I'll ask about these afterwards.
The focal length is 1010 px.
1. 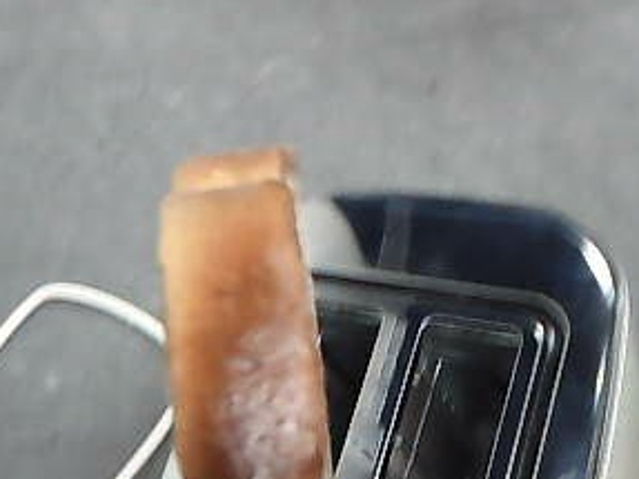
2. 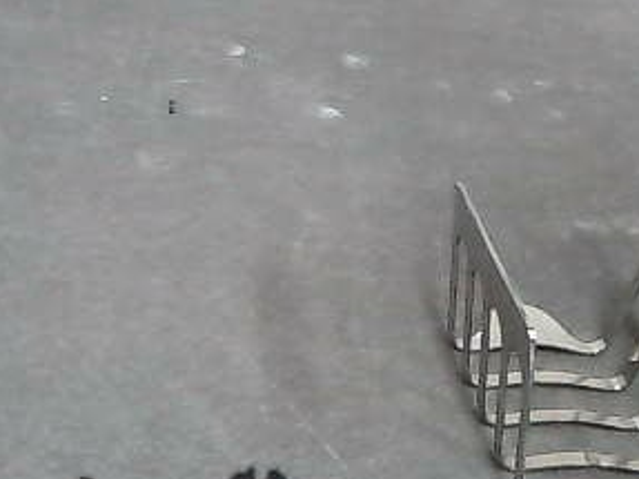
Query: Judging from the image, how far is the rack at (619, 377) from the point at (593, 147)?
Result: About 18.2 cm, straight-line.
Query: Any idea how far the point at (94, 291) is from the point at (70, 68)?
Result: About 19.2 cm.
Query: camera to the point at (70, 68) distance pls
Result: Roughly 49.9 cm from the viewpoint.
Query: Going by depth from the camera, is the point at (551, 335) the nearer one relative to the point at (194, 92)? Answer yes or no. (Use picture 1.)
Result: yes
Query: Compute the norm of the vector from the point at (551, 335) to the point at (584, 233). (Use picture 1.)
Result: Best guess: 4.4 cm.
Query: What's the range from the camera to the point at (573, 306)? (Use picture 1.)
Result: Somewhere near 36.6 cm.
